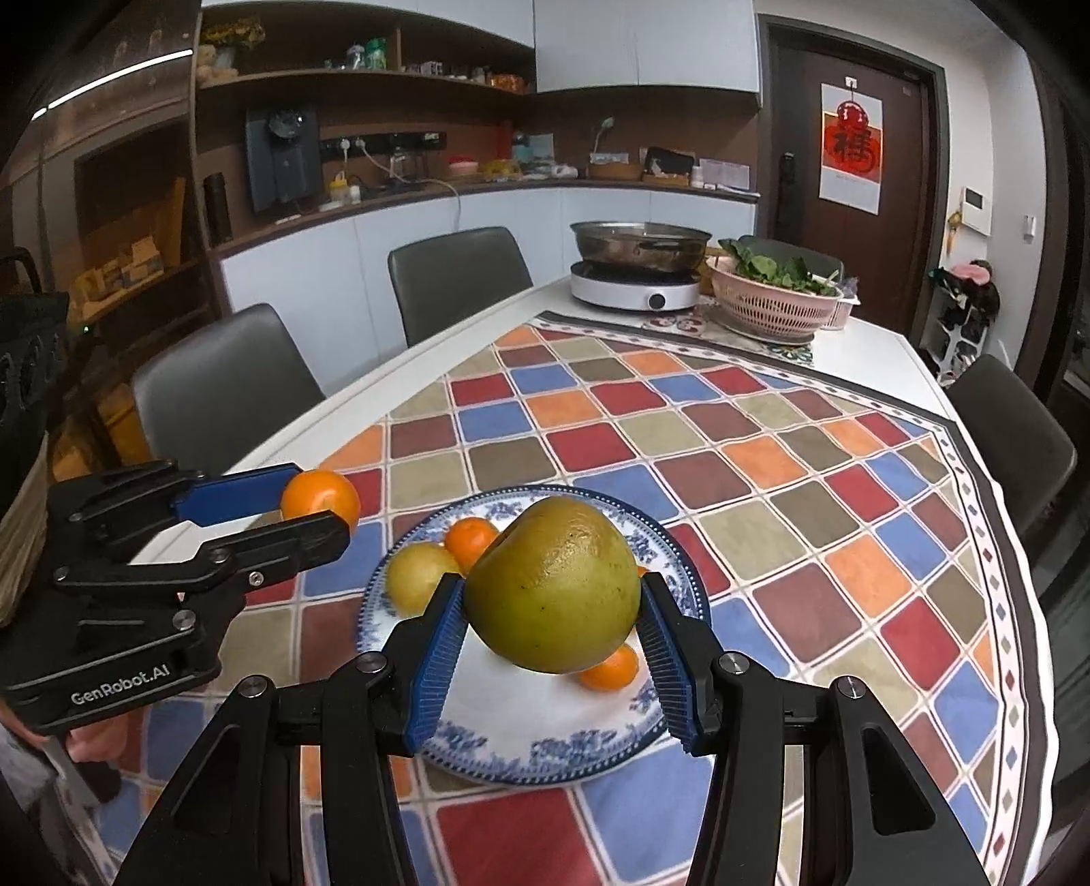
How far is the plate located at (545, 754) from the orange fruit located at (321, 499)?
A: 9.8 inches B: 6.3 inches

B

how far between the checkered multicoloured tablecloth located at (783, 491) and the greenish-brown fruit located at (556, 593)
A: 20.5 inches B: 12.4 inches

B

Work out how far the plate located at (545, 754) is from the camera's viewpoint.
A: 6.9 inches B: 13.5 inches

A

Depth estimate for the orange fruit located at (321, 499), please.
A: 5.4 inches B: 11.4 inches

A

Could you figure out which of the greenish-brown fruit located at (556, 593) and the checkered multicoloured tablecloth located at (783, 491) is farther away?
A: the checkered multicoloured tablecloth B: the greenish-brown fruit

A

Do you know how wide the greenish-brown fruit located at (556, 593) is?
A: 2.9 inches B: 1.2 inches C: 1.9 inches D: 0.8 inches

C

